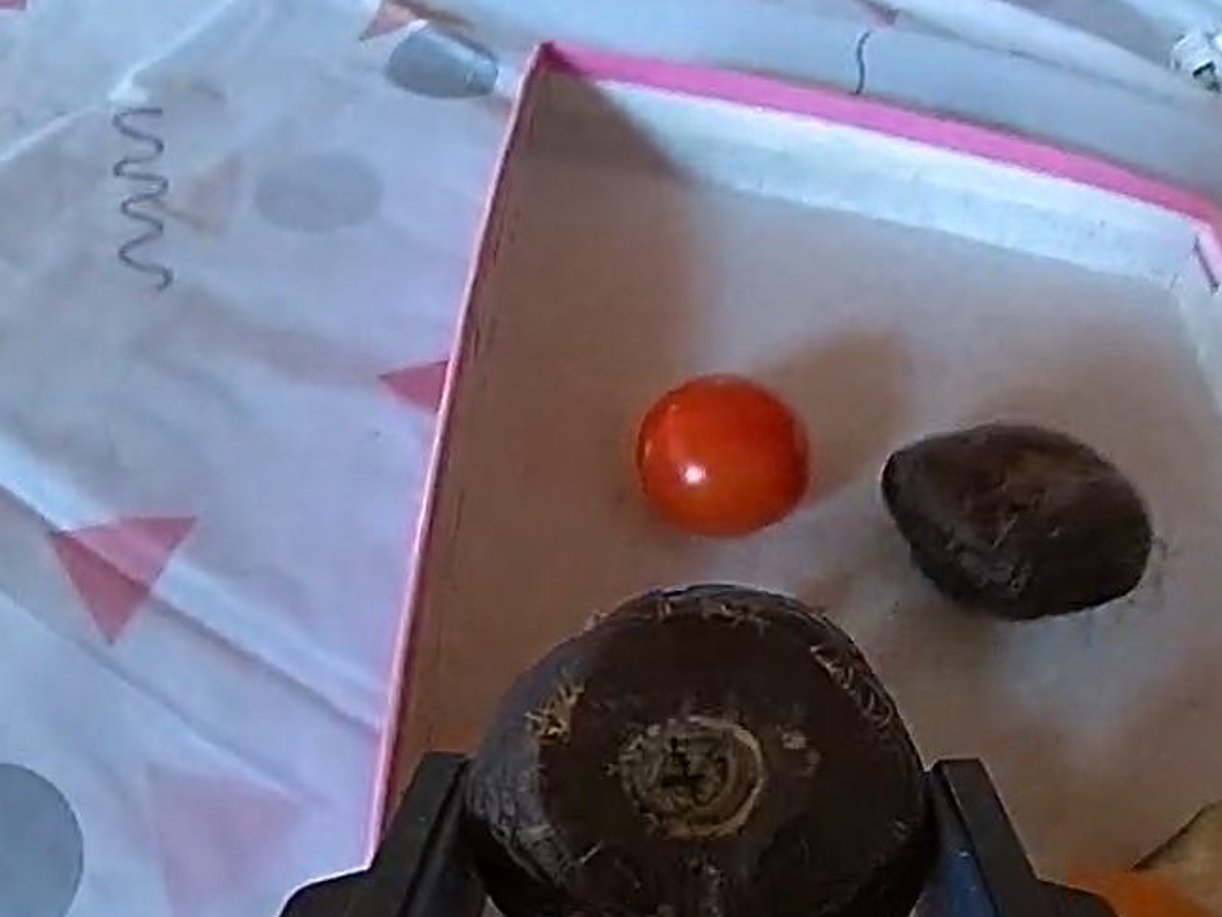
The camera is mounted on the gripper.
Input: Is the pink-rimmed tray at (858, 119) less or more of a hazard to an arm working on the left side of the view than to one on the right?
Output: less
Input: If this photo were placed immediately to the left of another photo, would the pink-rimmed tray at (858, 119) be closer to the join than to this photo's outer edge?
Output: yes
